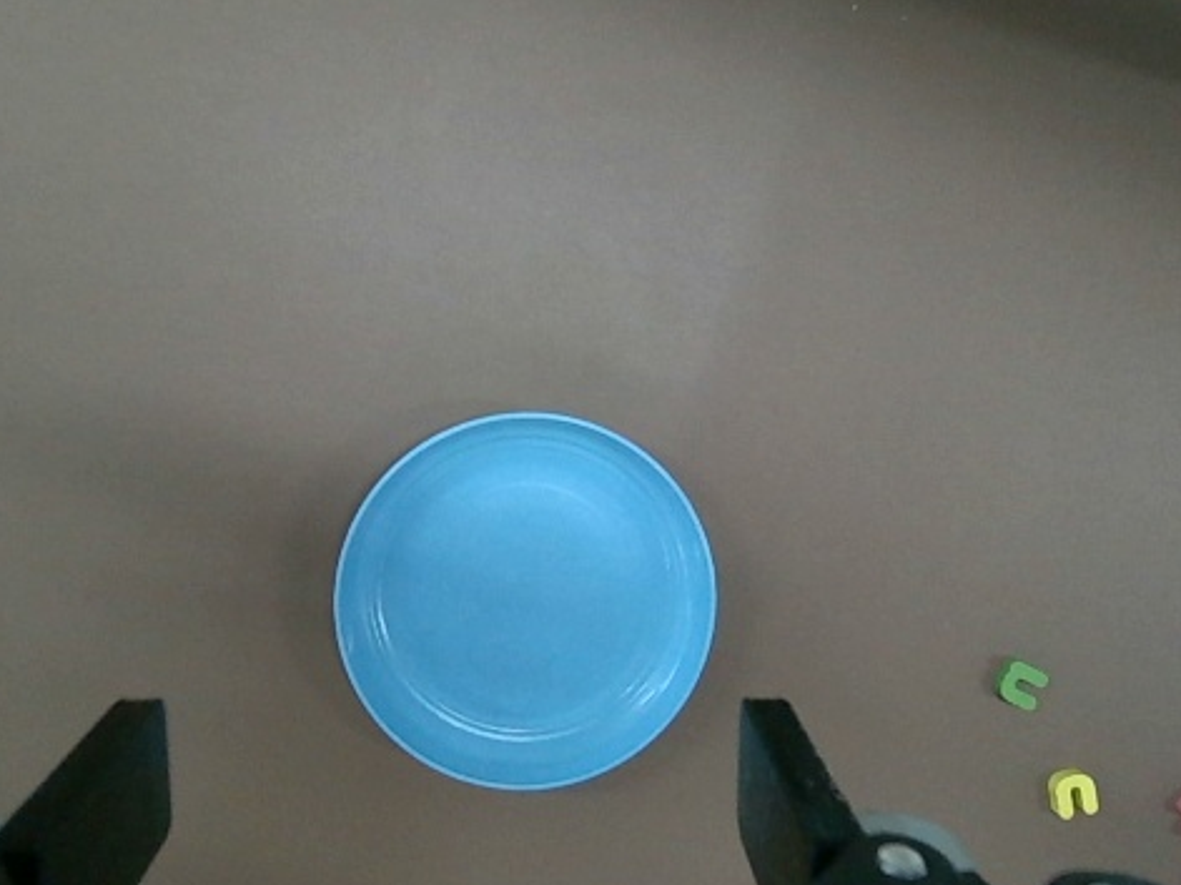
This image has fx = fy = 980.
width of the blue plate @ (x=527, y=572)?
About 0.196 metres

